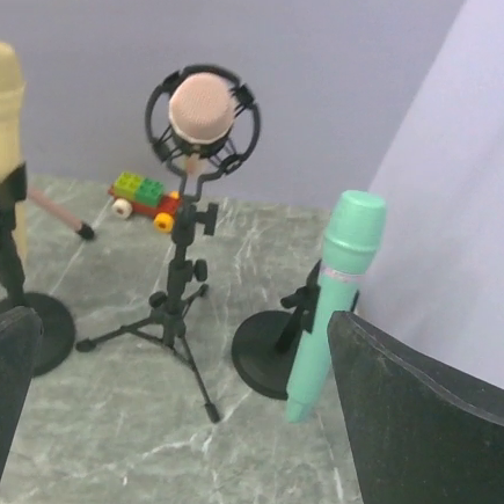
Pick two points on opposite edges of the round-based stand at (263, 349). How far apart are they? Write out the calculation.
Real size ≈ 10.3 cm
Opposite edges: (255, 391), (272, 310)
Size in the image = sqrt((272 - 255)^2 + (391 - 310)^2) = 83 px
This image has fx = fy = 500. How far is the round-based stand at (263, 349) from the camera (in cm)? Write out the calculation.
Distance from the camera = focal length * real size / size in the image = 500 * 10.3 / 83 = 62.0 cm
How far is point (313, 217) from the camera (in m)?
0.77
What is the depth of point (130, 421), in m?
0.54
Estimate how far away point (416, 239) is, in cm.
59.0
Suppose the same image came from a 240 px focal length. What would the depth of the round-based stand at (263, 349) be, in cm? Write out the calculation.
Distance from the camera = focal length * real size / size in the image = 240 * 10.3 / 83 = 29.8 cm
